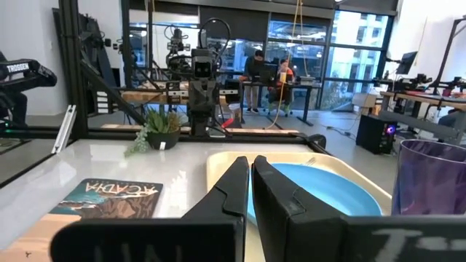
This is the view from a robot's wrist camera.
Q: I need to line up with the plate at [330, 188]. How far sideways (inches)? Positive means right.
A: +7.7
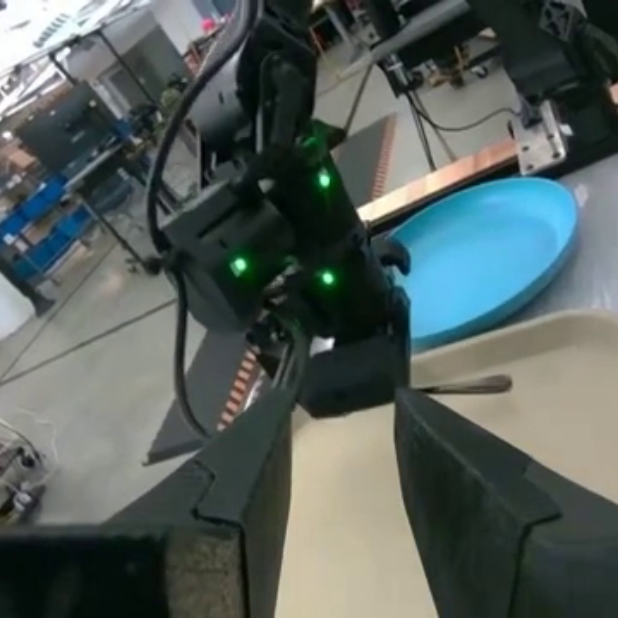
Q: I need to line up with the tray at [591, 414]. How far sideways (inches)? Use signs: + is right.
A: +7.8
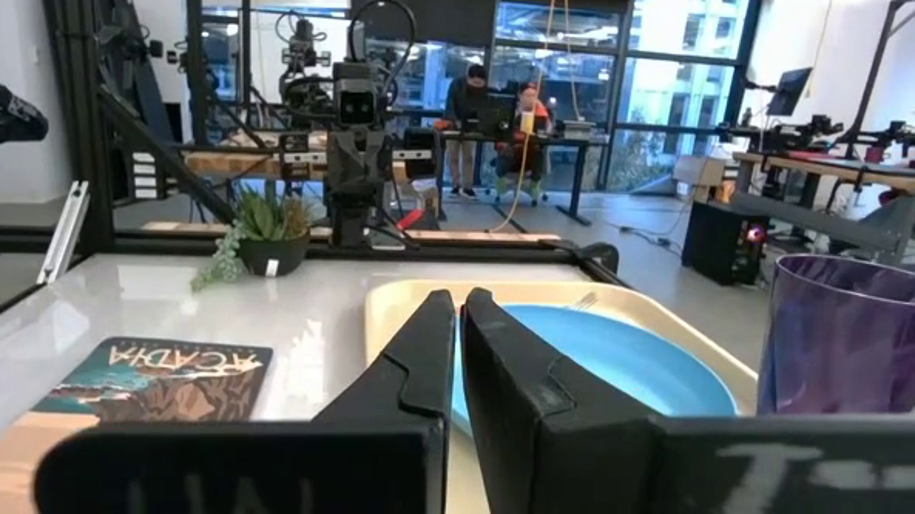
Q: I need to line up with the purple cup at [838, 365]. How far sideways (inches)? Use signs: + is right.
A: +9.4
